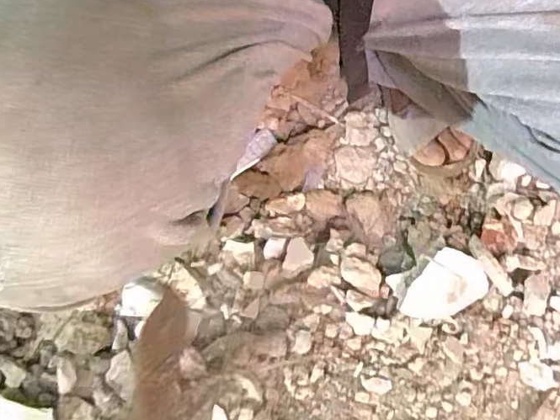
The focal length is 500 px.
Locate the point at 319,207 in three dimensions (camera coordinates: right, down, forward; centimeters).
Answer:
(4.5, -0.3, 56.2)

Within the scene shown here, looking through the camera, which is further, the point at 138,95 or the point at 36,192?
the point at 138,95

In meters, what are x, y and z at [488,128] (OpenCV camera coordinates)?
(0.158, -0.062, 0.364)

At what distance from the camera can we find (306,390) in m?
0.50

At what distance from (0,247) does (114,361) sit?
1.232ft

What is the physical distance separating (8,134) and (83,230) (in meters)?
0.04

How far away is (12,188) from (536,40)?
0.896ft

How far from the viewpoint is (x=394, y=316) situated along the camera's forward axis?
499 mm

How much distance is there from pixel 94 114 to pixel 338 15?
0.738 feet

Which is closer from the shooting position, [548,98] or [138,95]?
[138,95]

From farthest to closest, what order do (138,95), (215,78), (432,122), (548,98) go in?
(432,122) → (548,98) → (215,78) → (138,95)

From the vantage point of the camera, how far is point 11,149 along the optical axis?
0.17 metres

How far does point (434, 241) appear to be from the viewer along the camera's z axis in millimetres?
511

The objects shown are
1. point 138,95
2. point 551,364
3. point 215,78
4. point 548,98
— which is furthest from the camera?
point 551,364

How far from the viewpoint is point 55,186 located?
0.567 feet

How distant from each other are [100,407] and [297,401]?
0.19 metres

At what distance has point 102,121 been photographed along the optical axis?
18.2 centimetres

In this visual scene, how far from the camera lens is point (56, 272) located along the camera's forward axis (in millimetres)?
191

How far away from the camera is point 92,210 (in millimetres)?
179

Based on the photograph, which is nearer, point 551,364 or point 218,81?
point 218,81

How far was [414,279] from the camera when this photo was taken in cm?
49.2

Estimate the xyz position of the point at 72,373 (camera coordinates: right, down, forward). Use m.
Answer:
(-0.198, 0.158, 0.529)

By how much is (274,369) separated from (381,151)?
0.27 m
